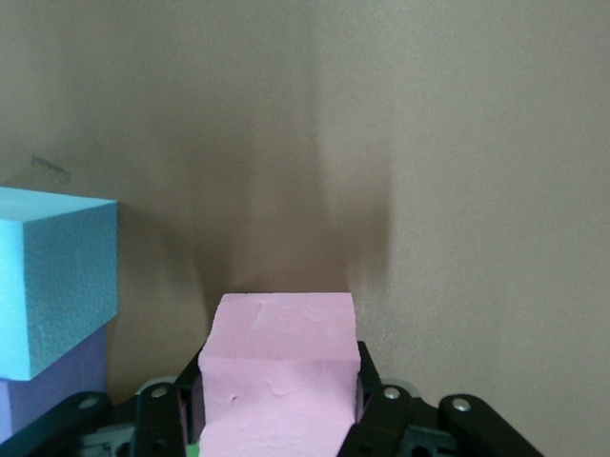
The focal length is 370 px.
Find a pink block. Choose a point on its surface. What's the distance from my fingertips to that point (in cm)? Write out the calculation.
Where the fingertips would meet: pixel (284, 372), depth ≈ 16.4 cm
Pink block: pixel (280, 357), depth ≈ 12.9 cm
Forward = object depth - fingertip depth = 12.9 - 16.4 = -3.5 cm
Right of the fingertips ≈ 0.1 cm
Down from the fingertips ≈ -1.9 cm
Distance = √(forward² + right² + down²) = √((-3.5)² + 0.1² + (-1.9)²) = 4.0 cm
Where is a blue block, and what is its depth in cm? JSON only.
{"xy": [58, 238], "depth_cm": 13.7}
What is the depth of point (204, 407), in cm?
13.4
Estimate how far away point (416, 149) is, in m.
0.166
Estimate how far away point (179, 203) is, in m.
0.176
